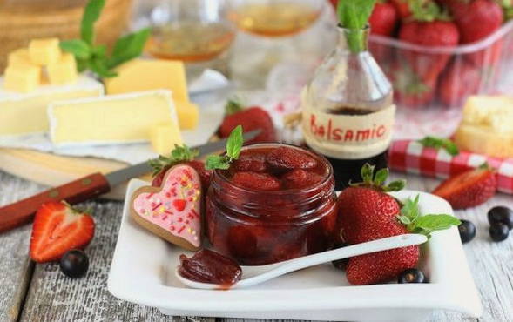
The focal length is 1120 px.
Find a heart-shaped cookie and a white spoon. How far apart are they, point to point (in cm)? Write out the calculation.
Heart-shaped cookie: pixel (172, 207), depth ≈ 63.1 cm
White spoon: pixel (313, 260), depth ≈ 59.5 cm
Difference in the image plane ≈ 8.2 cm
Depth difference = 63.1 − 59.5 = 3.6 cm
Total distance = √(difference in the image plane² + depth difference²) = √(8.2² + 3.6²) = 9.0 cm
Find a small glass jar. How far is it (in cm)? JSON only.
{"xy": [272, 217], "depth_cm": 59.3}
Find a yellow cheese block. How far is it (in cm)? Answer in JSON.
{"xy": [110, 118], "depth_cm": 78.3}
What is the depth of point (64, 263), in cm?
64.9
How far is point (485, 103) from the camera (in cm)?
78.2
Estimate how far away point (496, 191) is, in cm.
75.2
